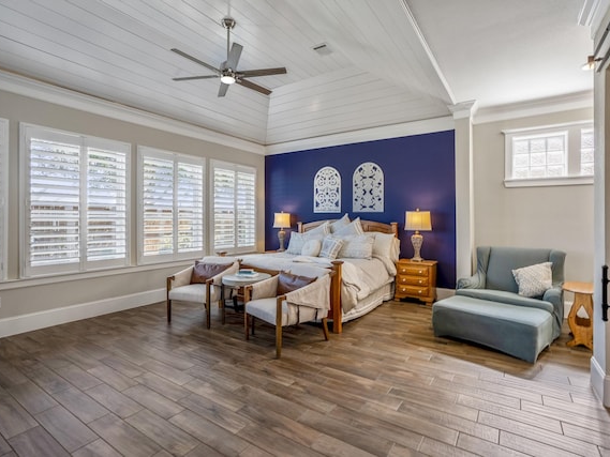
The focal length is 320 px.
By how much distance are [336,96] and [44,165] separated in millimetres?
4220

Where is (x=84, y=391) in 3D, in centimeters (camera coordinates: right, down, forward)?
(-172, 127, 254)

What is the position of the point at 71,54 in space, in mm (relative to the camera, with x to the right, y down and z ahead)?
(-2716, -2032, 3794)

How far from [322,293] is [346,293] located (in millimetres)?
464

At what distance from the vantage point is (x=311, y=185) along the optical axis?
6631mm

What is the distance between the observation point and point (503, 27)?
2655 millimetres

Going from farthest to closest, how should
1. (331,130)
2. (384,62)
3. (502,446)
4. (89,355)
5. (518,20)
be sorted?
(331,130), (384,62), (89,355), (518,20), (502,446)

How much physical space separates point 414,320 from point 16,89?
5551mm

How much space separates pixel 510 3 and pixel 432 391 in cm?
296

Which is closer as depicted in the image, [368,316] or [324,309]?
[324,309]

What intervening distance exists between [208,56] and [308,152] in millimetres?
2726

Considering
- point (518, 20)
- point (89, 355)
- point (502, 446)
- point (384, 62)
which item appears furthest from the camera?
point (384, 62)

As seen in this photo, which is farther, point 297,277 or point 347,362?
point 297,277

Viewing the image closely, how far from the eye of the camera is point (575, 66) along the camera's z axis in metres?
3.31

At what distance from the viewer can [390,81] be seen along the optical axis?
4.70m

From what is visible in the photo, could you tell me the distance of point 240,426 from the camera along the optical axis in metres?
2.09

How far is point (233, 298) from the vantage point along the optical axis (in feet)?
14.8

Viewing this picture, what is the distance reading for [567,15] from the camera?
2.46 meters

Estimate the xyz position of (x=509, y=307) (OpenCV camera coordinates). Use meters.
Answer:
(2.13, 0.82, 3.32)

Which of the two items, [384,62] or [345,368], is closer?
[345,368]

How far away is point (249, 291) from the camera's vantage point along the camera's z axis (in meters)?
3.62

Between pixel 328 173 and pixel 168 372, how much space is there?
4.56m

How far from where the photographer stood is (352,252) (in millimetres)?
5040
